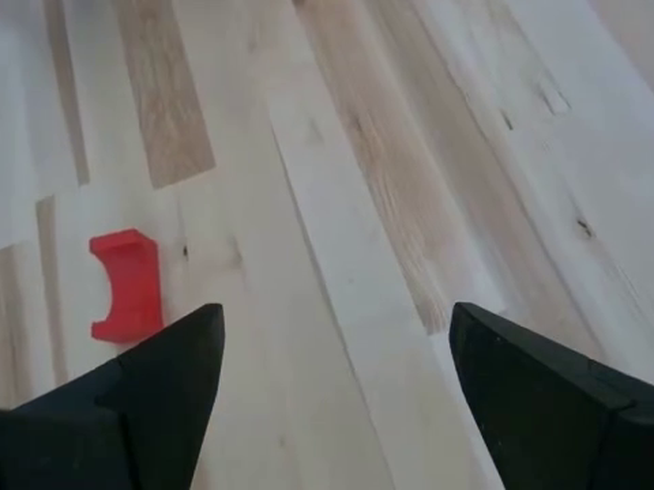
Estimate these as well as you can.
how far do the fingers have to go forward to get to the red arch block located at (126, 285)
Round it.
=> 14cm
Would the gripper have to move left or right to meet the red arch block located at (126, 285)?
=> left
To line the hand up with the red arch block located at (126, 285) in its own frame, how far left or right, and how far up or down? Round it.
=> 11cm left and 6cm down
